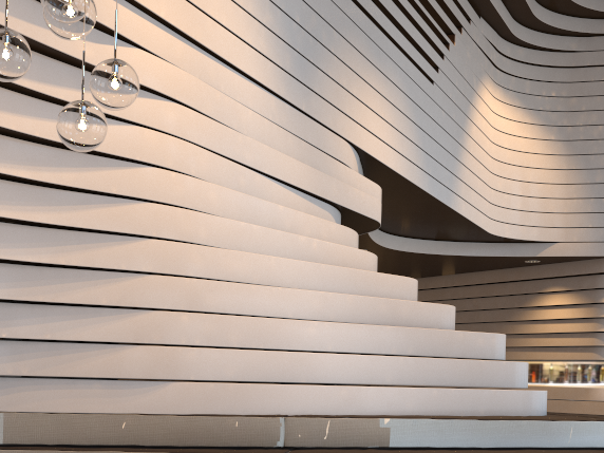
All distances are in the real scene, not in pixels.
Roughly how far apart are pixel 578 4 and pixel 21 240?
9089mm

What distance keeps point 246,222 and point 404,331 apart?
1161 millimetres

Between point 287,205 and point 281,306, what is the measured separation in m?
1.02

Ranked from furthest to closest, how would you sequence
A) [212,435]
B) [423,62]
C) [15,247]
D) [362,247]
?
[362,247], [423,62], [212,435], [15,247]

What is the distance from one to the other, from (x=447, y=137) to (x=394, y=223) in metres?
1.44

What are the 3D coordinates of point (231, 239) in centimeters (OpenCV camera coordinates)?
(-39, 7, 517)

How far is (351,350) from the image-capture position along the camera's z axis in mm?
5368

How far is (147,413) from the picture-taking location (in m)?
4.62

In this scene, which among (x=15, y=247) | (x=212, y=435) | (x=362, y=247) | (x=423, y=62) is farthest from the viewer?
(x=362, y=247)

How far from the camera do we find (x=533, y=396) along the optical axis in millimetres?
5855

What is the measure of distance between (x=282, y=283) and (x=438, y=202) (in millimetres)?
4441

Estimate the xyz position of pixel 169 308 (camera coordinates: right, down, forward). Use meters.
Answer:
(-0.68, 0.42, 4.73)

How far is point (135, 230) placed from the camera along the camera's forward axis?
4.65 meters

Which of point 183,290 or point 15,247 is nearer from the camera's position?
point 15,247

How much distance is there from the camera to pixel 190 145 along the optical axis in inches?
197

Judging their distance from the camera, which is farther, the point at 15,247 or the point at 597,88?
the point at 597,88

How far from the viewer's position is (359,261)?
20.5 ft

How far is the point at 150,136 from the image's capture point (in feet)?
15.6

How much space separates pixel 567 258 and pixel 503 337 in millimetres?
6271

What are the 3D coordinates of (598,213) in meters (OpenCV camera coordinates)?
(3.62, -0.12, 11.89)

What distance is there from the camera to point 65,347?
4.51 meters

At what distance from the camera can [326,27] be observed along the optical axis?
269 inches
